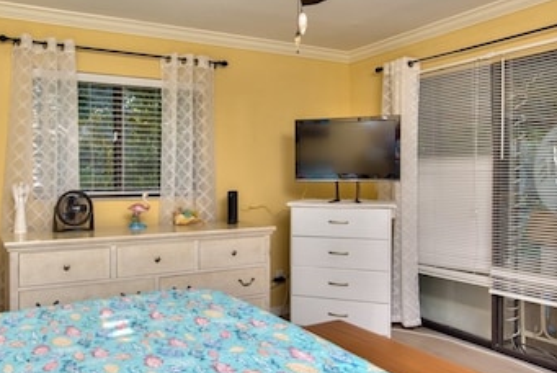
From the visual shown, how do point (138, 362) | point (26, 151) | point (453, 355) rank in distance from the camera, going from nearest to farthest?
1. point (138, 362)
2. point (26, 151)
3. point (453, 355)

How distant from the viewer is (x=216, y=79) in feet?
12.7

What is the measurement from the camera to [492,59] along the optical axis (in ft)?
11.9

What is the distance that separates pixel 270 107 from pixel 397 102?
42.2 inches

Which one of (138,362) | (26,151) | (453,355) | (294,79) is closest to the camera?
(138,362)

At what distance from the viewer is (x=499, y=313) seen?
3663mm

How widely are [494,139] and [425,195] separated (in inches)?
26.2

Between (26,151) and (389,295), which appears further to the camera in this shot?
(389,295)

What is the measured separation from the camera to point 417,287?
4.06 metres

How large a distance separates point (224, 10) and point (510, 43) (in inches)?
78.9

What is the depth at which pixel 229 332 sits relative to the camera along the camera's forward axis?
5.60 ft

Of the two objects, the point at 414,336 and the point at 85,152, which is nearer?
the point at 85,152

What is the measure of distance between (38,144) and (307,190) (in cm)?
245

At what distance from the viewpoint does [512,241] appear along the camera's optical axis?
138 inches

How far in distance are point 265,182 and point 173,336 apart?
8.60ft

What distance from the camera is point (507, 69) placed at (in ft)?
11.7

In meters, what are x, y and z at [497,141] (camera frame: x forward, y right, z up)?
(3.60, 1.52, 0.32)

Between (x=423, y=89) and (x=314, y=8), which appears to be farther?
(x=423, y=89)

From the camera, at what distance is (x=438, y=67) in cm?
393

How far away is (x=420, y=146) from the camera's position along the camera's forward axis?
4036 millimetres

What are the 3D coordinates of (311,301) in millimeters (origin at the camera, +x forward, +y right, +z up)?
(3685, 228, -917)

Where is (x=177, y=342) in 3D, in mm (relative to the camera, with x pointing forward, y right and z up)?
(1567, -367, -556)

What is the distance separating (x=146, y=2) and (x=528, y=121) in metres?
2.73
